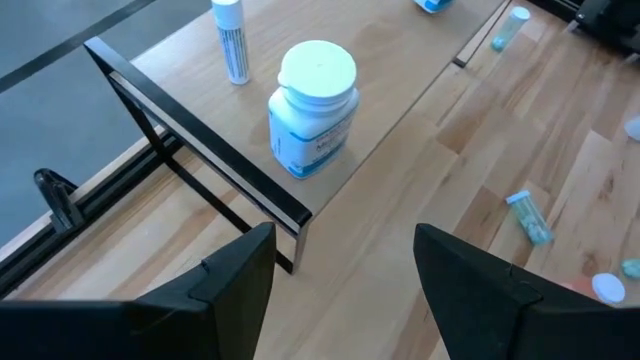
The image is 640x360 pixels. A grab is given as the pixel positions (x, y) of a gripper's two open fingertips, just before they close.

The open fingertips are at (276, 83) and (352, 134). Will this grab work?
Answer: Yes

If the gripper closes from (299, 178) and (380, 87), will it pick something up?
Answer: No

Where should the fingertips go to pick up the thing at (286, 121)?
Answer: [[251, 100], [376, 116]]

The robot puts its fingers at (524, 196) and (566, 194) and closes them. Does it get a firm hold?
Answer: No

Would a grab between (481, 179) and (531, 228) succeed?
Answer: No

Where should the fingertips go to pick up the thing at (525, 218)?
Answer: [[504, 220], [548, 218]]

